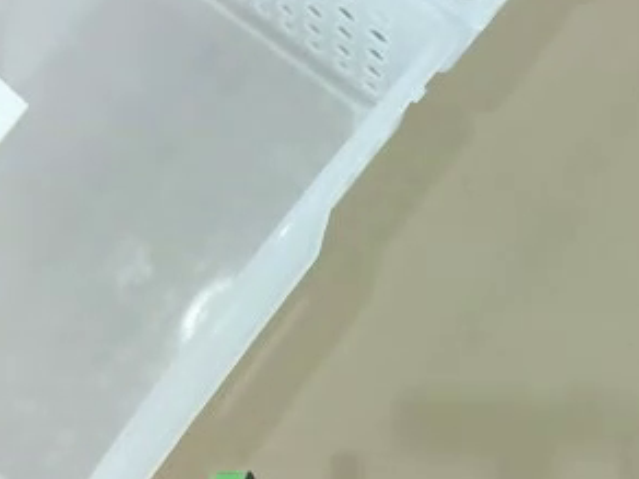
**Is it more than 36cm from the camera to the surface at (344, 274)?**
no

**What's the range from the camera to the surface at (635, 261) in centimetres?**
26.0cm

**Checking: how far is the surface at (491, 197) from my camera right now in centimetres?**
26.8cm

**Depth reading at the surface at (86, 101) in centimetres?**
28.1cm

**Checking: how far is the surface at (191, 77) from my camera right now in centimetres?**
27.9cm

**Depth of the surface at (200, 184) from the viewer in centimetres?**
27.2cm

**Can you tell how far the surface at (521, 254) is from the camera in centimetres?**
26.3cm

**what is distance between the surface at (344, 274) and the surface at (635, 261)
[centimetres]**
10.1cm

